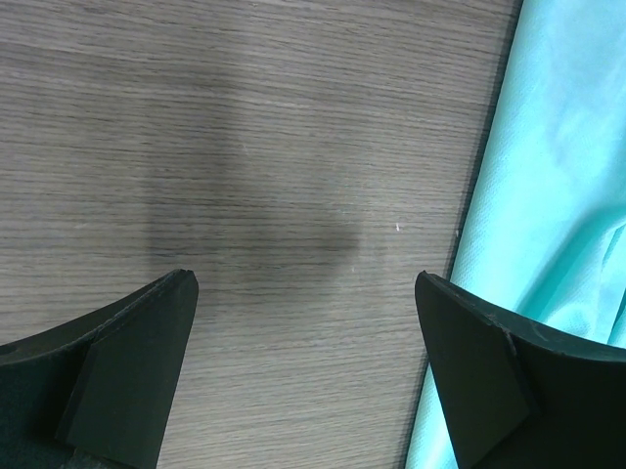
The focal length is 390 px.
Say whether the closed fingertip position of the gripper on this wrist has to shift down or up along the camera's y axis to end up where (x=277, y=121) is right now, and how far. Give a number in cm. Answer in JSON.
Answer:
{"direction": "up", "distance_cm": 6.5}

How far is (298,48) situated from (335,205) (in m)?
0.07

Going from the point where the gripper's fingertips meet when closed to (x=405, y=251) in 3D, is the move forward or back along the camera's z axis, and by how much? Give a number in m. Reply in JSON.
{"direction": "forward", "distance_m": 0.038}

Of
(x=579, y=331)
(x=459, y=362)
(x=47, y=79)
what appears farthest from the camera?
(x=579, y=331)

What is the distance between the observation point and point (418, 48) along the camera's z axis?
0.17m

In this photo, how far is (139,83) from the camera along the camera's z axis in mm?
139

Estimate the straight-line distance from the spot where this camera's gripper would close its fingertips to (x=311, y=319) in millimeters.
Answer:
38

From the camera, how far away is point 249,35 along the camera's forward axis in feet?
0.48

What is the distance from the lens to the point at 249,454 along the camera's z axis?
0.615ft

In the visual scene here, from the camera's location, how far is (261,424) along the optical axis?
18.6 cm

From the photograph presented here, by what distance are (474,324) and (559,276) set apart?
0.14 meters

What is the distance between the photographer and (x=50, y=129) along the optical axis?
5.27 inches

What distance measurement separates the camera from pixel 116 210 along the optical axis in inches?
5.74

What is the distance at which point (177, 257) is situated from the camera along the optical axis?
156 millimetres

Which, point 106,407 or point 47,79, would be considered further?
point 47,79

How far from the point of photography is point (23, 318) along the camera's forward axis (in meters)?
0.14

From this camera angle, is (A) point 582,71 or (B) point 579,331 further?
(B) point 579,331

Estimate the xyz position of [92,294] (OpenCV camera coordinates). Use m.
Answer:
(-0.087, 0.023, 0.150)

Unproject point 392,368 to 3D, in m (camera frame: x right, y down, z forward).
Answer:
(0.041, 0.070, 0.201)

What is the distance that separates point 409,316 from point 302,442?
84 mm

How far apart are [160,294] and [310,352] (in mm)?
91

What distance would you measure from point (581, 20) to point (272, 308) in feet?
0.65

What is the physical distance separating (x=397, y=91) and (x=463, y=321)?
0.11m

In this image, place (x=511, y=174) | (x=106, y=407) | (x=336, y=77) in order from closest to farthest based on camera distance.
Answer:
1. (x=106, y=407)
2. (x=336, y=77)
3. (x=511, y=174)

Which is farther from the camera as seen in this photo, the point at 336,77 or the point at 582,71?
the point at 582,71

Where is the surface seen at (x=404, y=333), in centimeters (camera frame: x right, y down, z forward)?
(4.7, 5.0, 19.8)

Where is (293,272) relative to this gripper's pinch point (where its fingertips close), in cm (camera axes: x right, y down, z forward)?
(-0.6, -0.2, 2.3)
